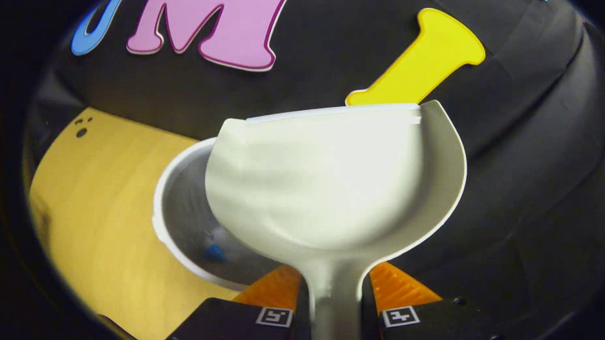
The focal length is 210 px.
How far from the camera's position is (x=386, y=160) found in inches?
6.10

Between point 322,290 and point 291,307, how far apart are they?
23 millimetres

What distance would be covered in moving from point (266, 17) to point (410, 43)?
0.234 m

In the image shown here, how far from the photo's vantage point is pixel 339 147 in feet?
0.548

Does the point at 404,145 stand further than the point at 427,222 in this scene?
Yes

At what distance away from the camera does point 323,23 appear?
0.241 meters

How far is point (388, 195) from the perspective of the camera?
14.7 cm

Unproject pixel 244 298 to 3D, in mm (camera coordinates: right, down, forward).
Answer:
(-32, 72, 83)

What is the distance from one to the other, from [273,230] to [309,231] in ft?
0.093

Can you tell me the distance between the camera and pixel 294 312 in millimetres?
70

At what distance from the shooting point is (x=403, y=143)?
0.155 metres

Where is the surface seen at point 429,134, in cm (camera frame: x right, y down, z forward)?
(10.7, -3.5, 15.1)

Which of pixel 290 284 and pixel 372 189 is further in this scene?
pixel 372 189

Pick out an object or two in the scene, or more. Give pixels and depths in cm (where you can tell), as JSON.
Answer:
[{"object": "dustpan", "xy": [334, 186], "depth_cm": 16.0}, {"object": "desktop", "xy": [92, 232]}, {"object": "garbage bin", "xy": [178, 218]}]

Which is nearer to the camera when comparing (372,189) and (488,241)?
(372,189)

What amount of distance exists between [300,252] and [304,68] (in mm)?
315

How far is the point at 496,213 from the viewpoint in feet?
1.234

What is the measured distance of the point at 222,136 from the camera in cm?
17.5
